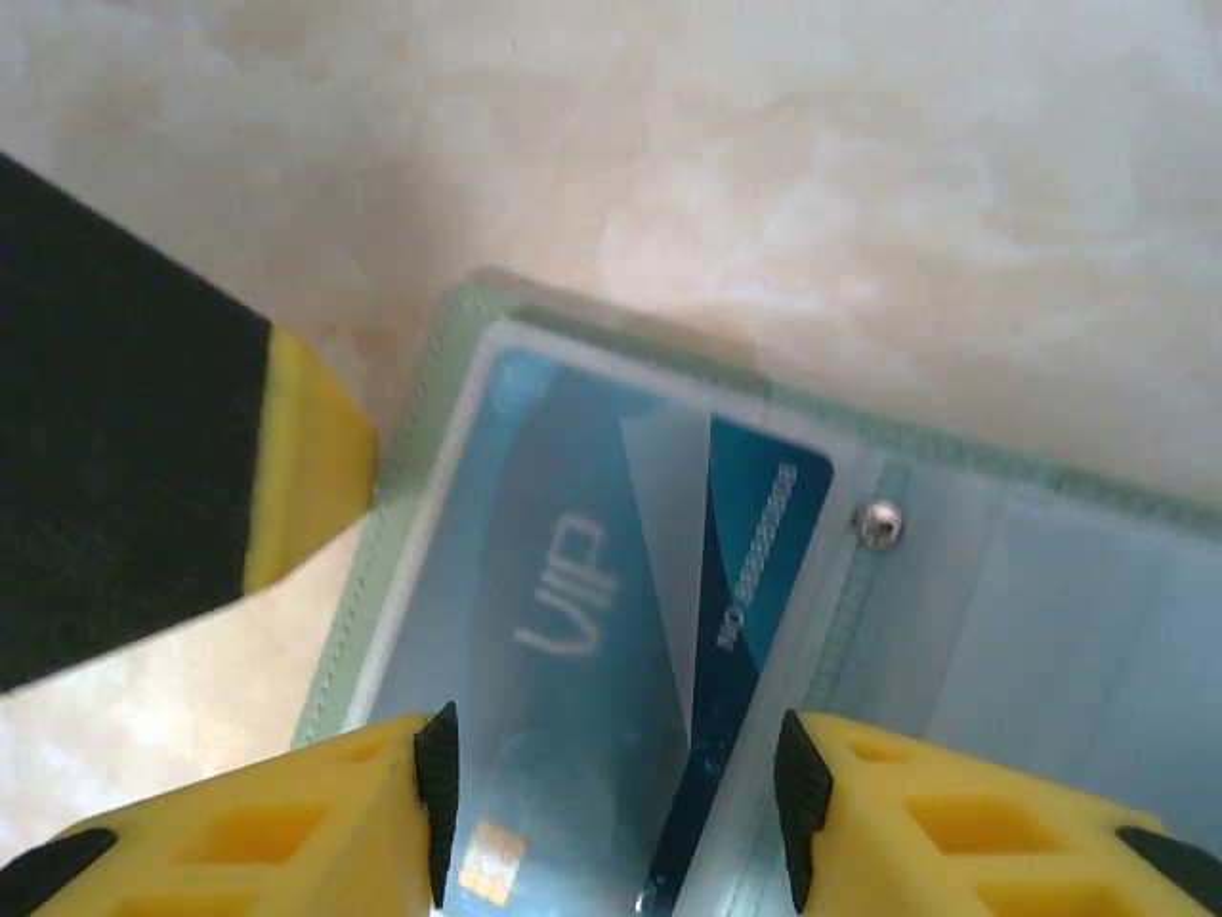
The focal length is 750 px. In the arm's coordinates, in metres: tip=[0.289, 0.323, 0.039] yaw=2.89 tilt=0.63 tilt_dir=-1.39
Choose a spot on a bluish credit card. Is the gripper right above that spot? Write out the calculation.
Bluish credit card: pixel (575, 612)
Spot straight below the gripper: (666, 706)
Error right in the image ≈ -0.015 m
Error up in the image ≈ 0.015 m
Image right, in the arm's axes = (cos(yaw), sin(yaw)) = (cos(2.89), sin(2.89)) = (-0.969, 0.249)
Image up, in the arm's axes = (-sin(yaw), cos(yaw)) = (-0.249, -0.969)
Move = error right × image right + error up × image up = -0.015 × (-0.969, 0.249) + 0.015 × (-0.249, -0.969) = (0.011, -0.018) m
New position = tip + move = (0.289, 0.323) + (0.011, -0.018) = (0.300, 0.305) m
Distance to move = √(0.011² + (-0.018)²) = 0.021 m
Lined up (within 0.02 m)? 0.021 ≥ 0.02, so no
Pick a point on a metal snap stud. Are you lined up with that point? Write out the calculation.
Metal snap stud: pixel (877, 522)
Spot straight below the gripper: (666, 706)
Error right in the image ≈ 0.033 m
Error up in the image ≈ 0.029 m
Image right, in the arm's axes = (cos(yaw), sin(yaw)) = (cos(2.89), sin(2.89)) = (-0.969, 0.249)
Image up, in the arm's axes = (-sin(yaw), cos(yaw)) = (-0.249, -0.969)
Move = error right × image right + error up × image up = 0.033 × (-0.969, 0.249) + 0.029 × (-0.249, -0.969) = (-0.039, -0.020) m
New position = tip + move = (0.289, 0.323) + (-0.039, -0.020) = (0.250, 0.303) m
Distance to move = √((-0.039)² + (-0.020)²) = 0.044 m
Lined up (within 0.02 m)? 0.044 ≥ 0.02, so no
